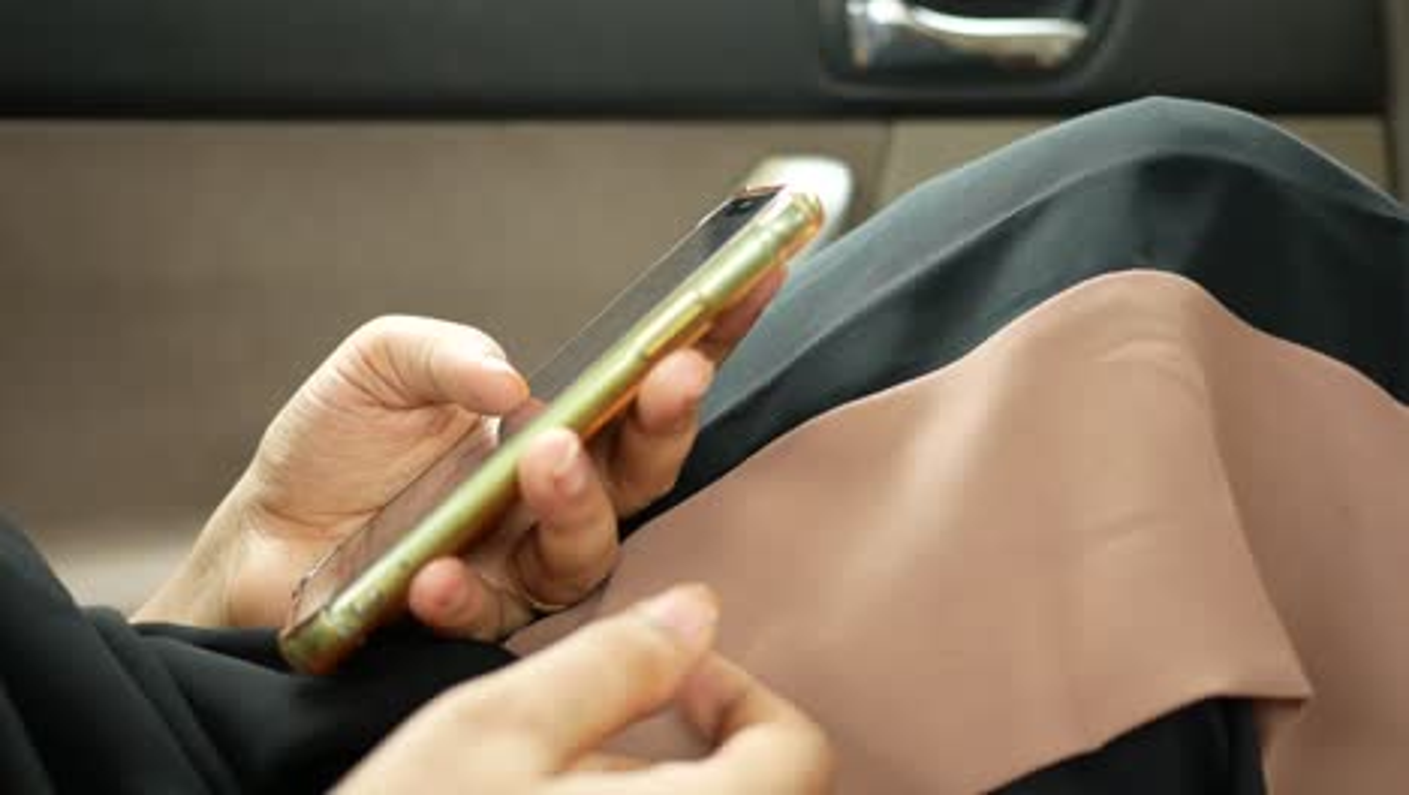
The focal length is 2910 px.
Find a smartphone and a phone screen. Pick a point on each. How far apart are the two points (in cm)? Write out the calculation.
Smartphone: at (570, 405), depth ≈ 57.5 cm
Phone screen: at (543, 386), depth ≈ 63.4 cm
Offset across the image ≈ 0.9 cm
Depth offset = 63.4 - 57.5 = 5.9 cm
Total distance = √(offset across the image² + depth offset²) = √(0.9² + 5.9²) = 6.0 cm
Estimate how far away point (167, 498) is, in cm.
88.2
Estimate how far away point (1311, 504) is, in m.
0.595
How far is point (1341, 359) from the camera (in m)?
0.608
